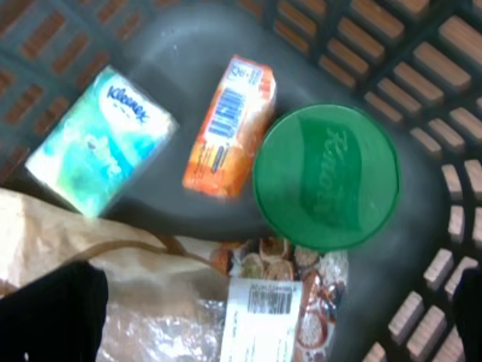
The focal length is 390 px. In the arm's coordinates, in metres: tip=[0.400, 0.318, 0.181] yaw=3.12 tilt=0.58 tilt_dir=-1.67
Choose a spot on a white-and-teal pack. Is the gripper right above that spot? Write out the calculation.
White-and-teal pack: pixel (111, 134)
Going straight down, the gripper lands at: (263, 230)
Gap right in the image ≈ -0.088 m
Gap up in the image ≈ 0.056 m
Image right, in the arm's axes = (cos(yaw), sin(yaw)) = (cos(3.12), sin(3.12)) = (-1.000, 0.022)
Image up, in the arm's axes = (-sin(yaw), cos(yaw)) = (-0.022, -1.000)
Move = gap right * image right + gap up * image up = -0.088 * (-1.000, 0.022) + 0.056 * (-0.022, -1.000) = (0.087, -0.058) m
Target = tip + move = (0.400, 0.318) + (0.087, -0.058) = (0.487, 0.260) m
Distance to move = sqrt(0.087^2 + (-0.058)^2) = 0.105 m
Lined up (within 0.02 m)? 0.105 >= 0.02, so no
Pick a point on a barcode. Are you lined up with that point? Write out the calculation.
Barcode: pixel (268, 300)
Going straight down, the gripper lands at: (263, 230)
Gap right in the image ≈ 0.003 m
Gap up in the image ≈ -0.033 m
Image right, in the arm's axes = (cos(yaw), sin(yaw)) = (cos(3.12), sin(3.12)) = (-1.000, 0.022)
Image up, in the arm's axes = (-sin(yaw), cos(yaw)) = (-0.022, -1.000)
Move = gap right * image right + gap up * image up = 0.003 * (-1.000, 0.022) + (-0.033) * (-0.022, -1.000) = (-0.002, 0.033) m
Target = tip + move = (0.400, 0.318) + (-0.002, 0.033) = (0.398, 0.351) m
Distance to move = sqrt((-0.002)^2 + 0.033^2) = 0.033 m
Lined up (within 0.02 m)? 0.033 >= 0.02, so no
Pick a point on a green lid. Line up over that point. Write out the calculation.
Green lid: pixel (327, 176)
Going straight down, the gripper lands at: (263, 230)
Gap right in the image ≈ 0.026 m
Gap up in the image ≈ 0.031 m
Image right, in the arm's axes = (cos(yaw), sin(yaw)) = (cos(3.12), sin(3.12)) = (-1.000, 0.022)
Image up, in the arm's axes = (-sin(yaw), cos(yaw)) = (-0.022, -1.000)
Move = gap right * image right + gap up * image up = 0.026 * (-1.000, 0.022) + 0.031 * (-0.022, -1.000) = (-0.027, -0.030) m
Target = tip + move = (0.400, 0.318) + (-0.027, -0.030) = (0.373, 0.288) m
Distance to move = sqrt((-0.027)^2 + (-0.030)^2) = 0.040 m
Lined up to begin with (within 0.02 m)? 0.040 >= 0.02, so no
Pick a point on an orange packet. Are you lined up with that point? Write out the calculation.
Orange packet: pixel (239, 114)
Going straight down, the gripper lands at: (263, 230)
Gap right in the image ≈ -0.013 m
Gap up in the image ≈ 0.064 m
Image right, in the arm's axes = (cos(yaw), sin(yaw)) = (cos(3.12), sin(3.12)) = (-1.000, 0.022)
Image up, in the arm's axes = (-sin(yaw), cos(yaw)) = (-0.022, -1.000)
Move = gap right * image right + gap up * image up = -0.013 * (-1.000, 0.022) + 0.064 * (-0.022, -1.000) = (0.012, -0.064) m
Target = tip + move = (0.400, 0.318) + (0.012, -0.064) = (0.412, 0.254) m
Distance to move = sqrt(0.012^2 + (-0.064)^2) = 0.065 m
Lined up (within 0.02 m)? 0.065 >= 0.02, so no
